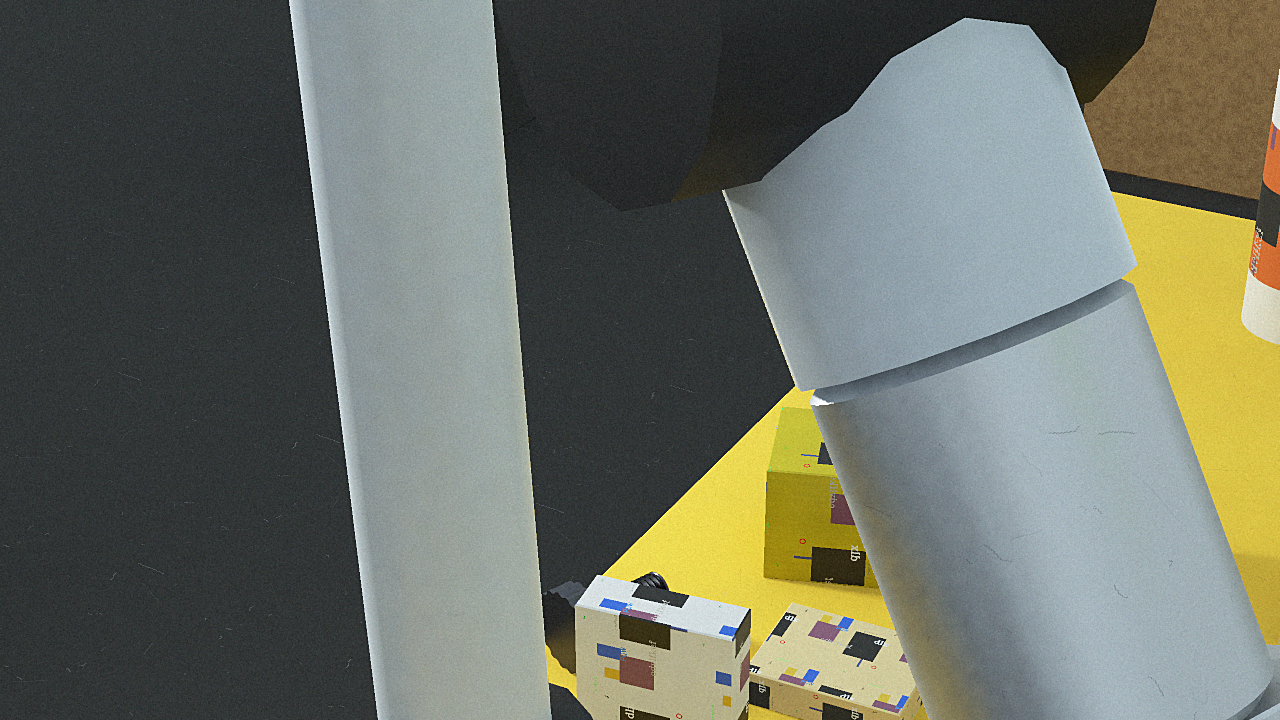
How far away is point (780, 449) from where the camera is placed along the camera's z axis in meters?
1.140

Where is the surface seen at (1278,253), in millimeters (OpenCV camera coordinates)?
(432, -72, 1374)

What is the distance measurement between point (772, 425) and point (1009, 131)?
3.283 ft

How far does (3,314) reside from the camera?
3.121m

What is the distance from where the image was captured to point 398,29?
57.2cm

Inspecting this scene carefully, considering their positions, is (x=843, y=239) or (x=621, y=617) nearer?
(x=843, y=239)

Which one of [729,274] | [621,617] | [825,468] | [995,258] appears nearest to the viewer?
[995,258]

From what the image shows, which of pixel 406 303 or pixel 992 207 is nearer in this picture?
pixel 992 207

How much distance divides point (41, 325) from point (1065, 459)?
9.664ft

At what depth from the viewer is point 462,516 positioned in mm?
636

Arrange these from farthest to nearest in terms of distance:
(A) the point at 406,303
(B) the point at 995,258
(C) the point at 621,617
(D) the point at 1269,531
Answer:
(D) the point at 1269,531 > (C) the point at 621,617 > (A) the point at 406,303 > (B) the point at 995,258

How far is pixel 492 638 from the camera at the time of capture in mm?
656

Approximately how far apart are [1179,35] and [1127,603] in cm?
327.0

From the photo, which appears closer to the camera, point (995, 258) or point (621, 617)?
point (995, 258)

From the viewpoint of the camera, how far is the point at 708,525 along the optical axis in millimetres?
1204

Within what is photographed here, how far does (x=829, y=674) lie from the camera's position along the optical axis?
41.09 inches

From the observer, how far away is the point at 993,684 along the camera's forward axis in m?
0.318

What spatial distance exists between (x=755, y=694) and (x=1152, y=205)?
0.716m

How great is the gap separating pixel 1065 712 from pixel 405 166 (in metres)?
0.324

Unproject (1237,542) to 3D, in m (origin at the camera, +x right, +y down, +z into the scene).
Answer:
(0.349, 0.107, 1.186)

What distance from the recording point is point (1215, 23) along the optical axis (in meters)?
3.379

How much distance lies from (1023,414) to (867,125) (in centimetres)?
5.0

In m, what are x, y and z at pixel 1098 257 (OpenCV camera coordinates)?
(0.071, -0.016, 0.316)
